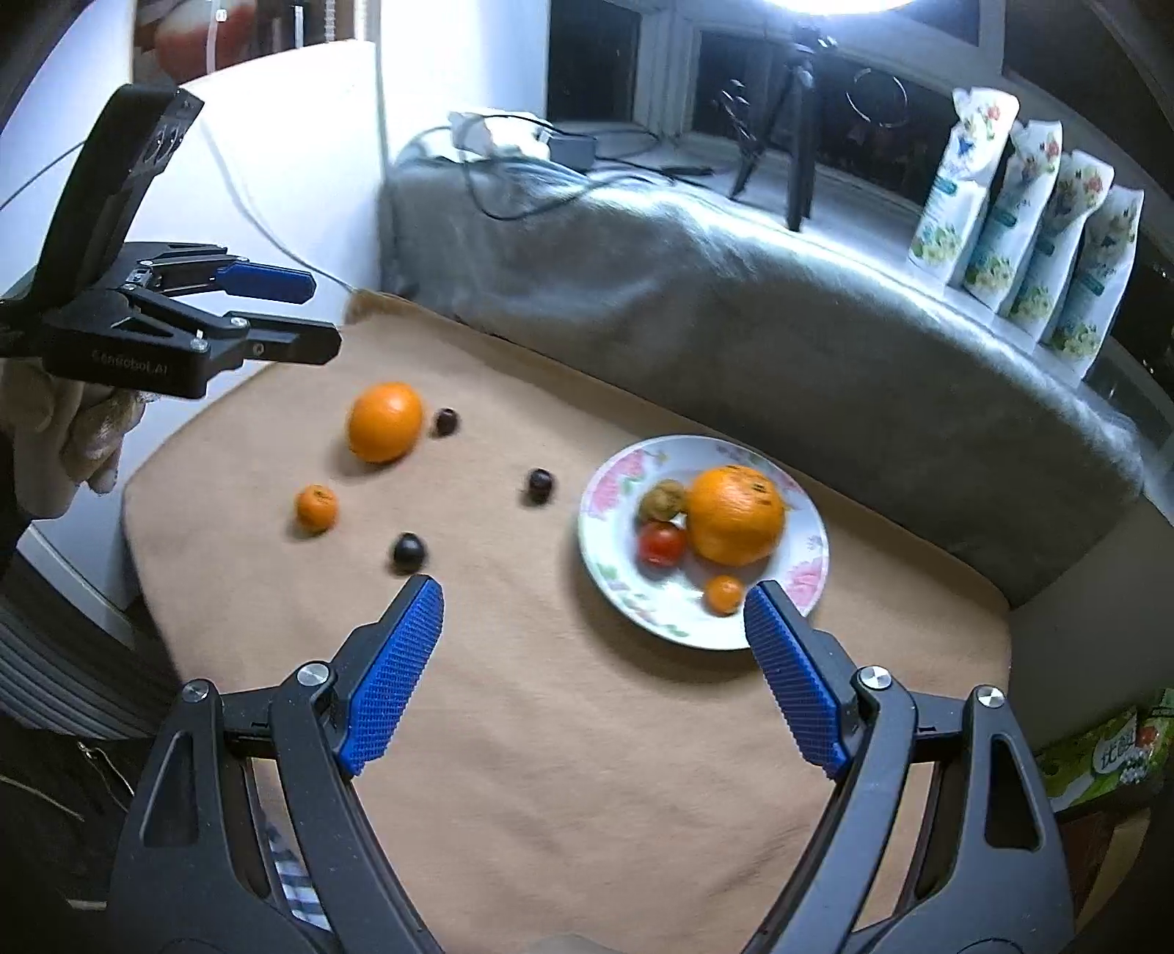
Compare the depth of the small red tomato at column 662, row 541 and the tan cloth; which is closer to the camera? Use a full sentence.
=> Of the small red tomato at column 662, row 541 and the tan cloth, the one in front from the camera's view is the tan cloth.
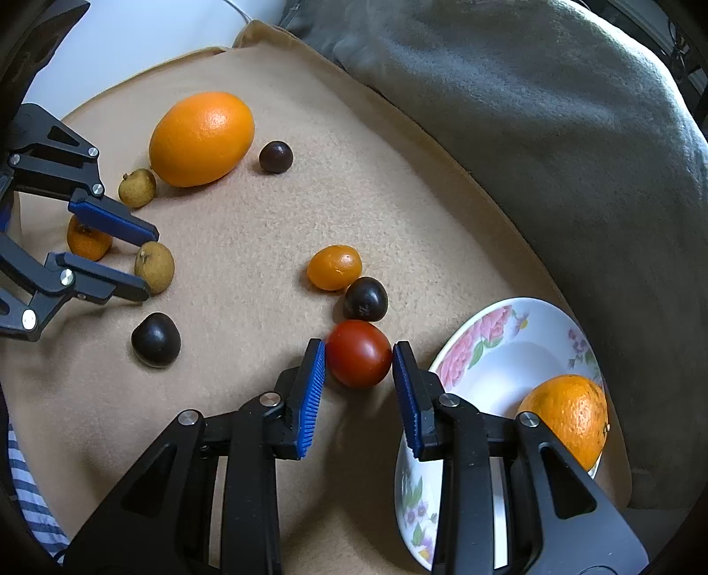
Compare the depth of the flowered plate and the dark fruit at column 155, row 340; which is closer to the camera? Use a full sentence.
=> Of the flowered plate and the dark fruit at column 155, row 340, the one in front from the camera's view is the dark fruit.
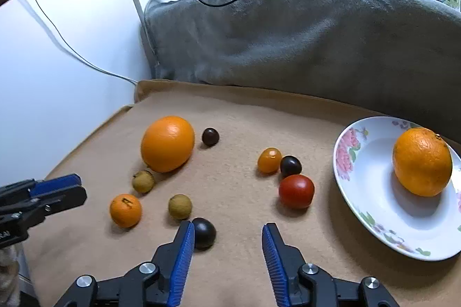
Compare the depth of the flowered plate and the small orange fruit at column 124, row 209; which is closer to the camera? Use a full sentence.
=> Of the flowered plate and the small orange fruit at column 124, row 209, the one in front from the camera's view is the flowered plate.
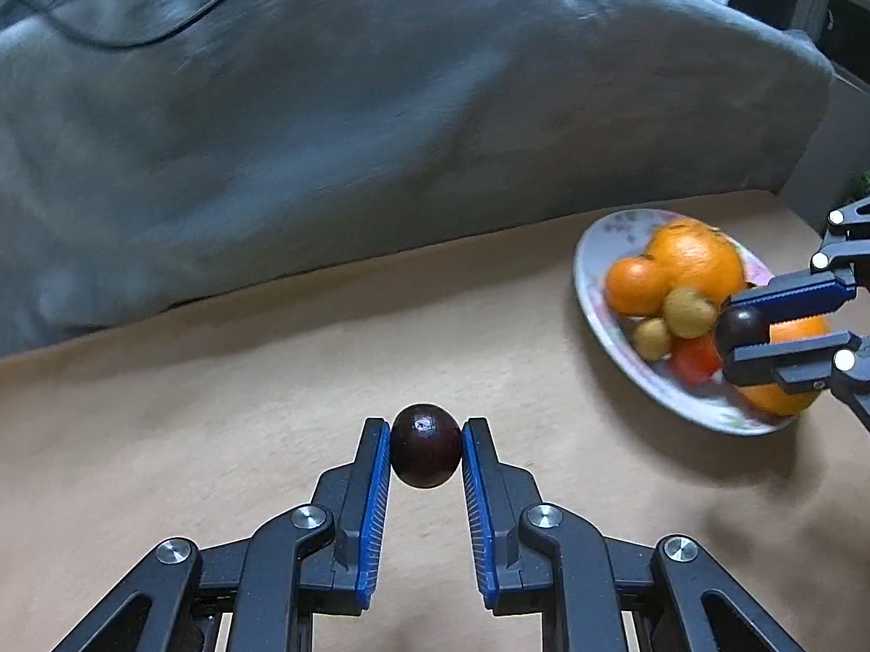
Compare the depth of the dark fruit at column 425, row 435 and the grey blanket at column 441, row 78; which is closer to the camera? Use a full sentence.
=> Of the dark fruit at column 425, row 435 and the grey blanket, the one in front from the camera's view is the dark fruit.
